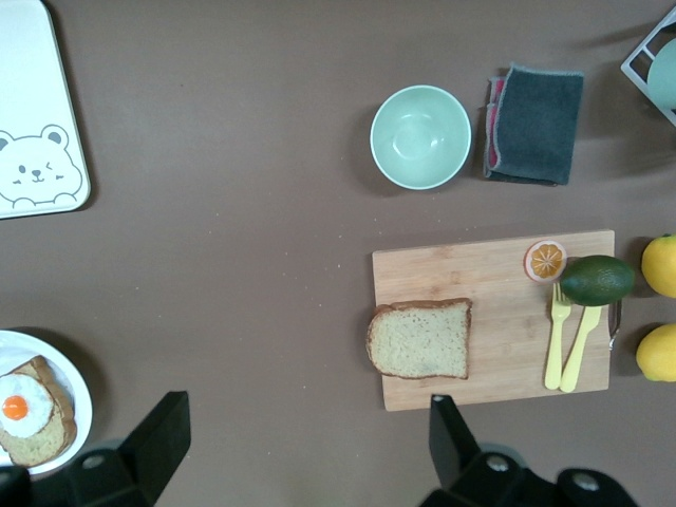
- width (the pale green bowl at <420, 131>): 4.7 inches
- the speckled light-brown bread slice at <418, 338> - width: 5.5 inches
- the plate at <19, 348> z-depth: 22.8 inches
